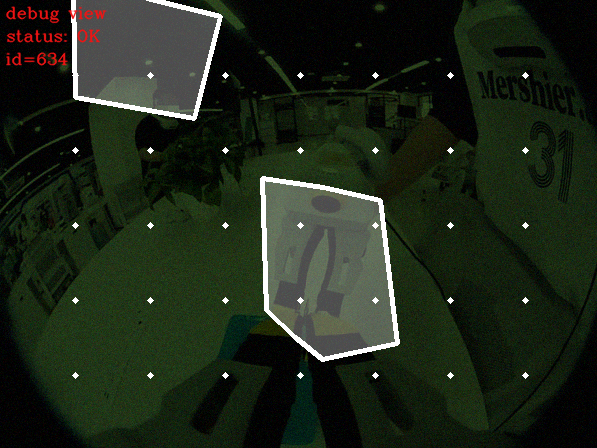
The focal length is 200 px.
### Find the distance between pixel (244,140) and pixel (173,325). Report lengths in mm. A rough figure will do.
approx. 1620 millimetres

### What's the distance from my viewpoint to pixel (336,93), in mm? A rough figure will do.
approx. 5155 millimetres

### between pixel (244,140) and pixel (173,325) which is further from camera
pixel (244,140)

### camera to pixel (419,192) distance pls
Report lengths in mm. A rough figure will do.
approx. 2448 millimetres

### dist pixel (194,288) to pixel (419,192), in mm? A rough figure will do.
approx. 2917 millimetres

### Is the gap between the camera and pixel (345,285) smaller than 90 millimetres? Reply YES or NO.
NO

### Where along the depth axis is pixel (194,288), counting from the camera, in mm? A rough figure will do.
approx. 358 millimetres

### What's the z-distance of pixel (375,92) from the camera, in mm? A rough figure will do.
approx. 4930 millimetres

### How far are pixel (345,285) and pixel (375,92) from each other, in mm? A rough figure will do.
approx. 6811 millimetres

